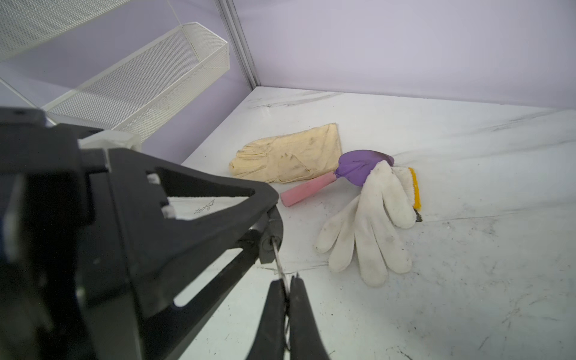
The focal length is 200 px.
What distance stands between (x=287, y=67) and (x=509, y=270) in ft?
2.01

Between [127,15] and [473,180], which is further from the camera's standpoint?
[127,15]

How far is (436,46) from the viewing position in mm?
387

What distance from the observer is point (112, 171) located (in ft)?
0.24

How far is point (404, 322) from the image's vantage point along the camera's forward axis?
230 millimetres

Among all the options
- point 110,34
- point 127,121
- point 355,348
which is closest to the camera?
point 355,348

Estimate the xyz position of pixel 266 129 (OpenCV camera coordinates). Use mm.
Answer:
(-48, -111, 530)

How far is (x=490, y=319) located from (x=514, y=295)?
3.9 centimetres

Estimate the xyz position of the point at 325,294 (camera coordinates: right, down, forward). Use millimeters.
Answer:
(54, 149, 267)

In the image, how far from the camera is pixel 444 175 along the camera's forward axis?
0.32 metres

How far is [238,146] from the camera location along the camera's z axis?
51.6 cm

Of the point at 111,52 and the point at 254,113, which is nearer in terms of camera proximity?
the point at 111,52

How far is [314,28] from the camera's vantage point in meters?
0.49

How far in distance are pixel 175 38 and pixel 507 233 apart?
0.68 m

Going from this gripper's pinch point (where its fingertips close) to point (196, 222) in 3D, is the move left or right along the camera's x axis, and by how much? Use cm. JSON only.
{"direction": "left", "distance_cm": 2.9}

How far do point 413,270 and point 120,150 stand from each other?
0.32 metres

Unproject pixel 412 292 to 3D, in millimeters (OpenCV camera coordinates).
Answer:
(155, 133, 244)

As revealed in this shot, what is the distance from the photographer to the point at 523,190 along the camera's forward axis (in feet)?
0.91

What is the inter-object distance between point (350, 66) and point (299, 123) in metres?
0.19

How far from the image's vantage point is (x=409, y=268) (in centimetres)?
25.6

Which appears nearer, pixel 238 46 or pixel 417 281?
pixel 417 281

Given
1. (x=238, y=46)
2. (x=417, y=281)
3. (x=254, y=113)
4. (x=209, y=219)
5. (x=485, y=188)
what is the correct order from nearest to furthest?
(x=209, y=219) → (x=417, y=281) → (x=485, y=188) → (x=254, y=113) → (x=238, y=46)

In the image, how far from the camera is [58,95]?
359mm

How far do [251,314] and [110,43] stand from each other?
1.719 feet

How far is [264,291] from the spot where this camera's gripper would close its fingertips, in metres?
0.23

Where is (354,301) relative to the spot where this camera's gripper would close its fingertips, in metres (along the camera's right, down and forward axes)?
(0.089, 0.099, 0.160)

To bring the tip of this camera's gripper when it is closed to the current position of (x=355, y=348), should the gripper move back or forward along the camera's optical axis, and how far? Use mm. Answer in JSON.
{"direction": "forward", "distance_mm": 133}
